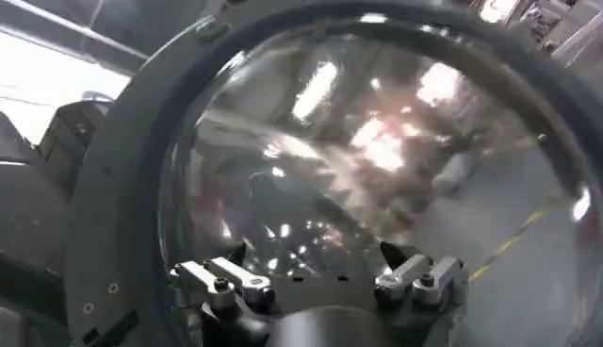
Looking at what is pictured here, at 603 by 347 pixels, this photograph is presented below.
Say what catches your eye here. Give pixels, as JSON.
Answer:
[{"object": "glass", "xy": [378, 169]}]

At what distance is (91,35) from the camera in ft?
9.513

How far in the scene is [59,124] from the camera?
1.582 feet

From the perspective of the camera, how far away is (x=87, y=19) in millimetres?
2810

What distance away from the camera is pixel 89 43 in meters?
2.917
